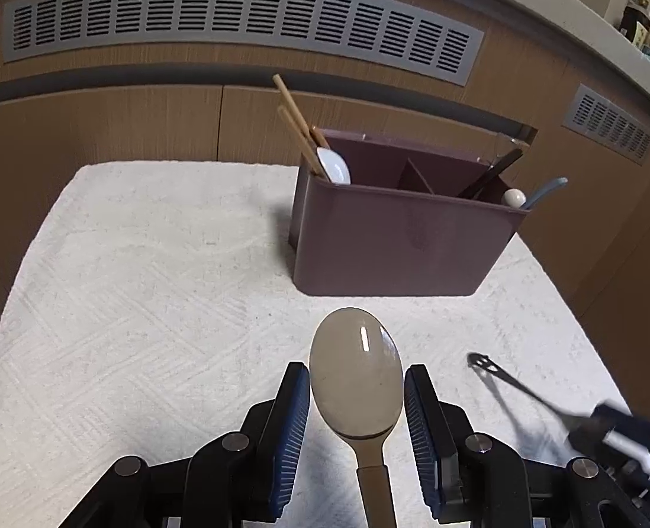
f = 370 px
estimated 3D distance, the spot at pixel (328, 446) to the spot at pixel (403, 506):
0.06 meters.
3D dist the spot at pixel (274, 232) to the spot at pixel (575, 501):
0.32 meters.
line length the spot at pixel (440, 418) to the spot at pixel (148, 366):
0.20 meters.
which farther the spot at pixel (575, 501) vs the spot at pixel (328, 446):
The spot at pixel (328, 446).
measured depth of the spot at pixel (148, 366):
0.21 meters.
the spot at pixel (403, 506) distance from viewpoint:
0.18 meters.
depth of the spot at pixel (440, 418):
0.09 meters.
